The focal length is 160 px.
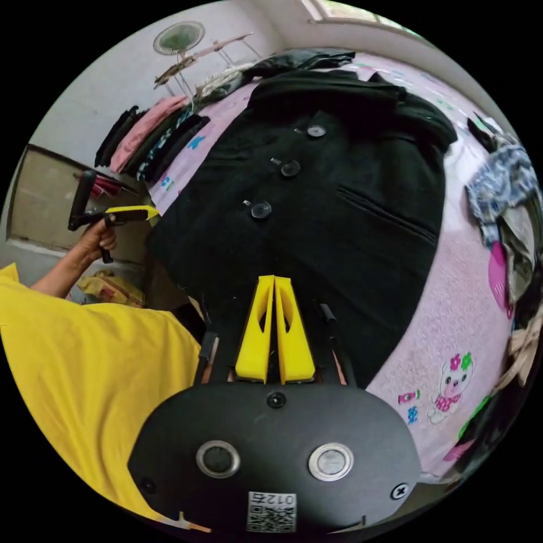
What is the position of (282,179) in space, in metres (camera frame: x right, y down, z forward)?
(0.019, -0.186, 0.268)

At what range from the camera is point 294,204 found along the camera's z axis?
0.254 meters

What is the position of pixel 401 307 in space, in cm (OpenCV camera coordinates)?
(18.6, 4.5, 18.0)

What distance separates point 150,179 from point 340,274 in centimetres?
85.4

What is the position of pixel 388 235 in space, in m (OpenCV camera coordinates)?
(0.176, -0.062, 0.197)

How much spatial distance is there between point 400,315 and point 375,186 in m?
0.211

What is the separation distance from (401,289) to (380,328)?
0.063 metres

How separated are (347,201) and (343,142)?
157 mm

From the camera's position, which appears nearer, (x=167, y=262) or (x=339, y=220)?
(x=339, y=220)

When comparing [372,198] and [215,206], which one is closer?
[372,198]

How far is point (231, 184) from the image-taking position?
31.1cm

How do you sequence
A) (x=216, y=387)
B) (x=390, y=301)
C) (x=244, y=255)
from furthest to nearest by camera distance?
(x=244, y=255) > (x=390, y=301) > (x=216, y=387)

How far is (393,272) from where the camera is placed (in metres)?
0.190

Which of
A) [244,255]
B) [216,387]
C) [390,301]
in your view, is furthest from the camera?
[244,255]

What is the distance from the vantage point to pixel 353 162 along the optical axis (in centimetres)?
22.9

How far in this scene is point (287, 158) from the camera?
26.6 cm

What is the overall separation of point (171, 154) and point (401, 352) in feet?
3.327

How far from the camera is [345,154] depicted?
0.768 ft

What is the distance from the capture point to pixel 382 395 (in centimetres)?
17.3

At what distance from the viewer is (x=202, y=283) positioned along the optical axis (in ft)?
0.985

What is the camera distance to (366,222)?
0.211 metres

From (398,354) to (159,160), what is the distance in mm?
1011
